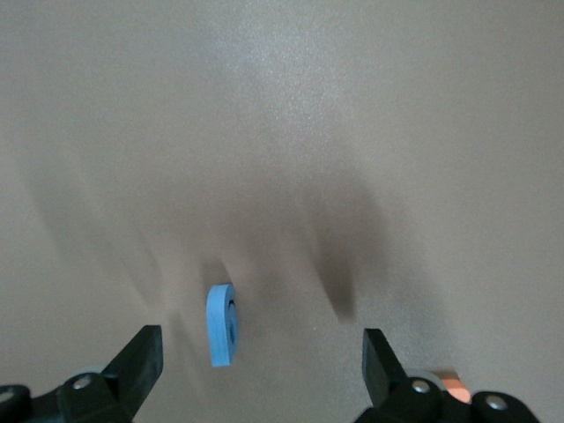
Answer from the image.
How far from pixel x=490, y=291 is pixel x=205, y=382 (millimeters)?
147 millimeters

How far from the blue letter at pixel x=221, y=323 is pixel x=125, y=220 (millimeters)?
68 millimeters

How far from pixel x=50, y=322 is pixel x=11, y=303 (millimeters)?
22 millimeters

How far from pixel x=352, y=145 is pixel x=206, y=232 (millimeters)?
79 millimeters

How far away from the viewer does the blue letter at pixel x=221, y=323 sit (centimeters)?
14.5 centimeters

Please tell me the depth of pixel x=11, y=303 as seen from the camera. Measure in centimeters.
17.1 centimeters

